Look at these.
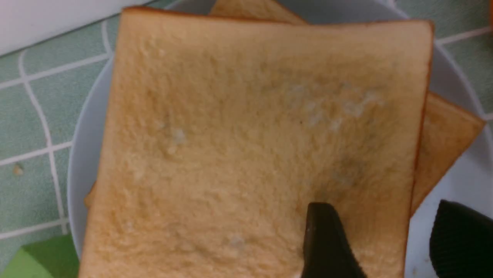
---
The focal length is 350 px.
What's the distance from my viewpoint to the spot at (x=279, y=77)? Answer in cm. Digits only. 13.1
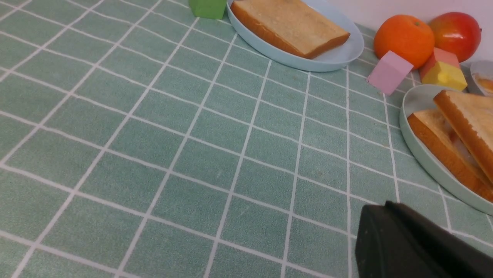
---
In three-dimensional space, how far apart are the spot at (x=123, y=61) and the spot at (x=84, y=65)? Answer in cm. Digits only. 3.3
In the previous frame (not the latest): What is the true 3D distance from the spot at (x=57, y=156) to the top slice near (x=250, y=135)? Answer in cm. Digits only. 11.1
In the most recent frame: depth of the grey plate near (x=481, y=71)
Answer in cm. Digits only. 54.8
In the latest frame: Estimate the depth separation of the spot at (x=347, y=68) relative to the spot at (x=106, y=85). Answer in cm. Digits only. 15.4
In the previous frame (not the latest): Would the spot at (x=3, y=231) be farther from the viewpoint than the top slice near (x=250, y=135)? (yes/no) yes
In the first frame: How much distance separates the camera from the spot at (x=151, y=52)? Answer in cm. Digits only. 13.3
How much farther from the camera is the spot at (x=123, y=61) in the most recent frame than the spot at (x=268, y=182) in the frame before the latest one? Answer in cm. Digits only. 18.0
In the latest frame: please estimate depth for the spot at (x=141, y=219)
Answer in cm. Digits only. 21.4
